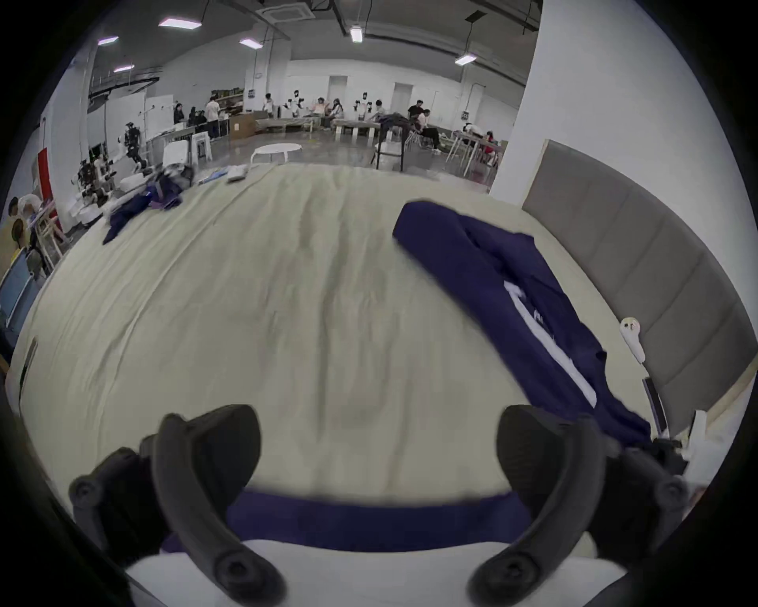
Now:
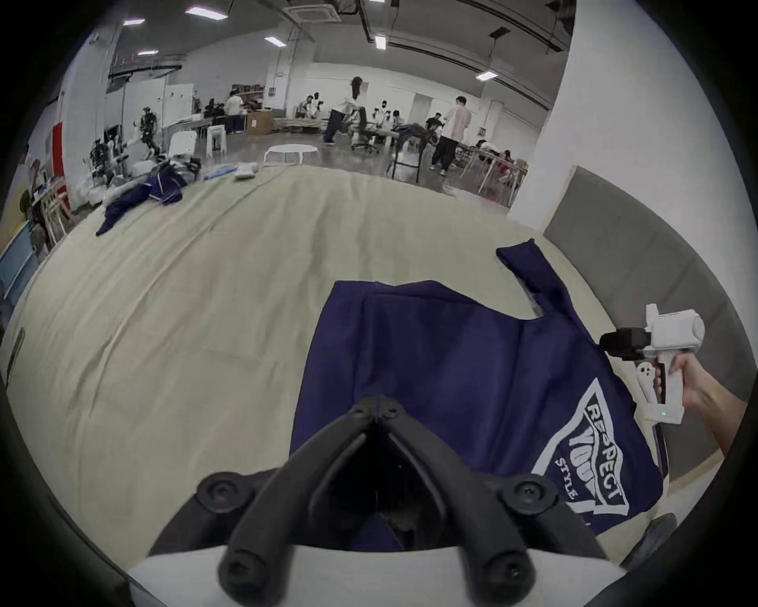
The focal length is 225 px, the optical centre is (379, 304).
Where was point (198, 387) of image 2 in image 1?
[214, 335]
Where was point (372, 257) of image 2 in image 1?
[351, 231]
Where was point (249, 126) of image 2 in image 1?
[232, 130]
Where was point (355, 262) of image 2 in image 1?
[338, 237]
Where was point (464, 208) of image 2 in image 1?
[440, 188]
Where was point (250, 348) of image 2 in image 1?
[256, 303]
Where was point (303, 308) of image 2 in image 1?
[297, 272]
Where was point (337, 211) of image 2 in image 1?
[321, 199]
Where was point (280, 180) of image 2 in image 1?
[269, 178]
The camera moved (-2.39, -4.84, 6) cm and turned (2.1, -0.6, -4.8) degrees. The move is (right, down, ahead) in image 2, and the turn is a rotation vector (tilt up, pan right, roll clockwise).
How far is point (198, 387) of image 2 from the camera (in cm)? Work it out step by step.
Match in image 1: (214, 335)
Lens distortion: too large to triangulate
Depth ≈ 15.5 cm
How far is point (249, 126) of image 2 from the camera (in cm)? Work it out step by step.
Match in image 1: (232, 130)
Lens distortion: too large to triangulate
Depth ≈ 464.6 cm
